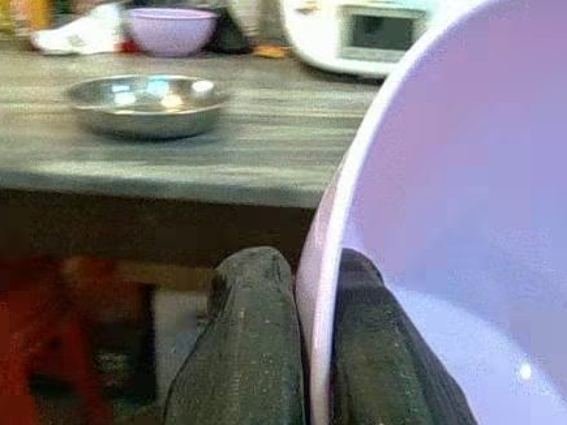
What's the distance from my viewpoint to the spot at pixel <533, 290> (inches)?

5.6

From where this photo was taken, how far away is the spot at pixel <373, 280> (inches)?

3.0

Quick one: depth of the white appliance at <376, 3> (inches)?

30.4

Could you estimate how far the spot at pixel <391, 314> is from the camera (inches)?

2.8

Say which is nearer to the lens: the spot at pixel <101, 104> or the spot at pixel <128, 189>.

spot at pixel <128, 189>

